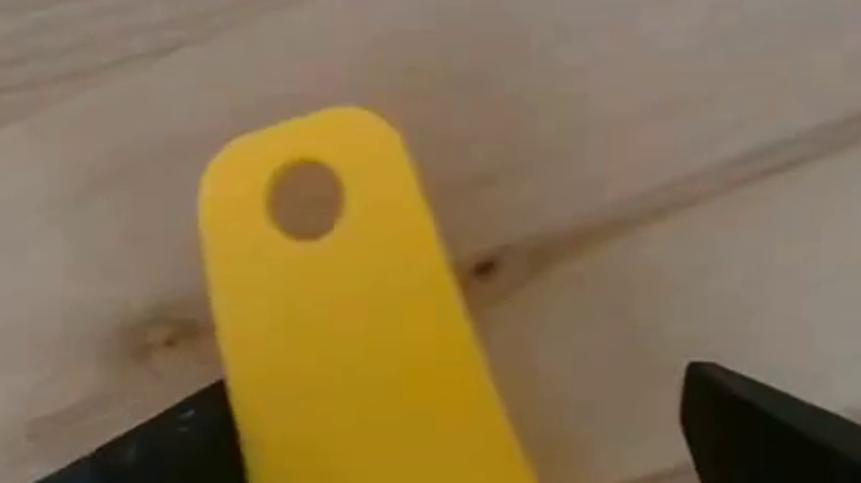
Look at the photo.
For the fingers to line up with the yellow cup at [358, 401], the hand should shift 0.016 metres to the left.
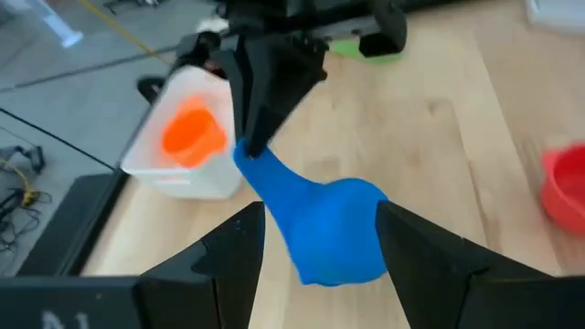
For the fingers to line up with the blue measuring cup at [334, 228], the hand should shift 0.015 metres to the right.
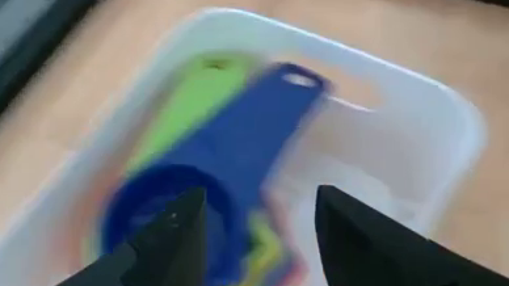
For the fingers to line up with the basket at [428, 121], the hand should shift 0.075 metres to the right.
